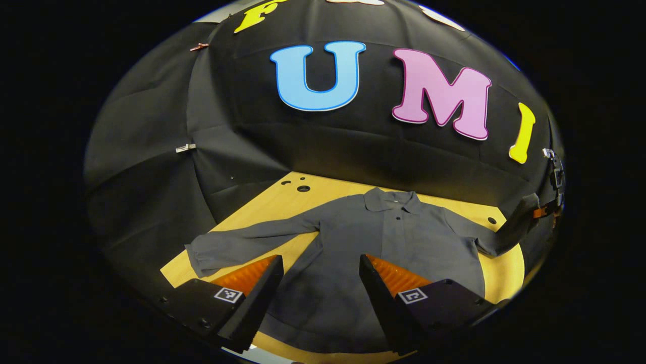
Compared with pixel (322, 88), pixel (384, 185) is farther from the lens by 181 millimeters.
As for pixel (295, 106) and pixel (249, 194), the farther away is pixel (249, 194).
Measured in 3D, the distance from pixel (384, 185) to pixel (303, 246) is 409 millimeters.
Pixel (303, 246) sits 364 millimeters from the camera.
Of pixel (354, 144) and pixel (260, 148), the shallower in depth is pixel (354, 144).
